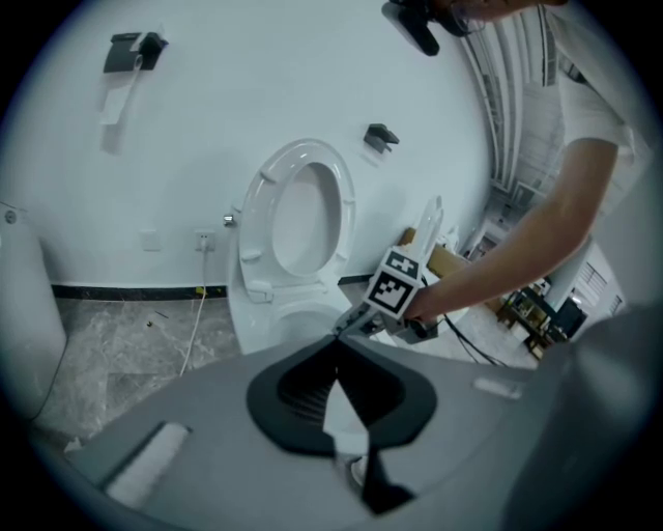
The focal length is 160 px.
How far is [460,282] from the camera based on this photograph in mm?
185

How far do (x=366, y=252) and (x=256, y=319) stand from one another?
108.0cm

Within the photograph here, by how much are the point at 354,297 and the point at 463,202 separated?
2.500 m

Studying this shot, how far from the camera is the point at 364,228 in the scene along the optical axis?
1118 mm

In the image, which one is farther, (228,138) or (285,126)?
(285,126)

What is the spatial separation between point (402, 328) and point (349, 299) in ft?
3.370

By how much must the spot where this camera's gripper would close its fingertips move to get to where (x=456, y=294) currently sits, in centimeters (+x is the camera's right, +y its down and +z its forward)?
(17.3, -0.6, 7.7)

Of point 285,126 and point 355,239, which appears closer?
point 285,126

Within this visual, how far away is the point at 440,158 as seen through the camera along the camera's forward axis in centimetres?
112.4

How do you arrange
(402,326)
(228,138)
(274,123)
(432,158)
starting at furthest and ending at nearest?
(432,158) > (274,123) > (228,138) > (402,326)

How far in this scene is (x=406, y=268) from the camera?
0.223 m

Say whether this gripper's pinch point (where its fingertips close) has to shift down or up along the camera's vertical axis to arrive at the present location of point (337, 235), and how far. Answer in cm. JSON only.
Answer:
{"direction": "up", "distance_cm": 13.3}

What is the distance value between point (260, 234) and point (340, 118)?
69.1 cm

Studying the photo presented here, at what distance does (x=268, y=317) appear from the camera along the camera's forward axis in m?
0.389

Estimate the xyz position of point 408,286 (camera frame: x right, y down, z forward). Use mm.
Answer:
(110, 37, 205)

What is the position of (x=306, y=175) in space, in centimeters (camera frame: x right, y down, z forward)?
(-6.9, -23.9, 40.3)

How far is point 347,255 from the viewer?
1.787 feet

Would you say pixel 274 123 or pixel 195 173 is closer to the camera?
pixel 195 173

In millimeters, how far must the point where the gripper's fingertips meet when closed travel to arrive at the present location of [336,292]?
476

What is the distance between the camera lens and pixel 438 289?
0.680 feet

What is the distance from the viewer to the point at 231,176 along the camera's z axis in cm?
52.0

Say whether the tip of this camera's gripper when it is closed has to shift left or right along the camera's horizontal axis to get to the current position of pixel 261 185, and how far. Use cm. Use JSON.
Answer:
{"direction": "left", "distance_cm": 16.4}

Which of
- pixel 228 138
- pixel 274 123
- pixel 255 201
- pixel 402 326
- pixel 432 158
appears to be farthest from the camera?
pixel 432 158

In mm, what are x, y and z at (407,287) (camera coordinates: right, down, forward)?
(109, 38, 206)

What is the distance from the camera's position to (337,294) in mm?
579

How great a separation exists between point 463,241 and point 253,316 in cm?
515.8

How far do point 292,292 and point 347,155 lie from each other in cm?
73.4
